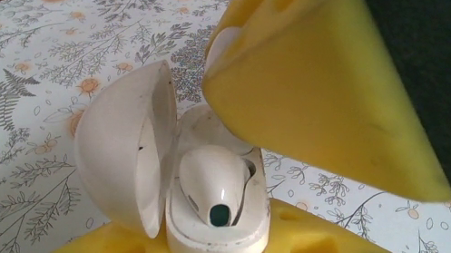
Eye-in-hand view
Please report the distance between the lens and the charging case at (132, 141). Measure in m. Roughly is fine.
0.06 m

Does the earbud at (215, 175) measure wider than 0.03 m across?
no

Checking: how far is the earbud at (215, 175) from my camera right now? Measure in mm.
64 mm

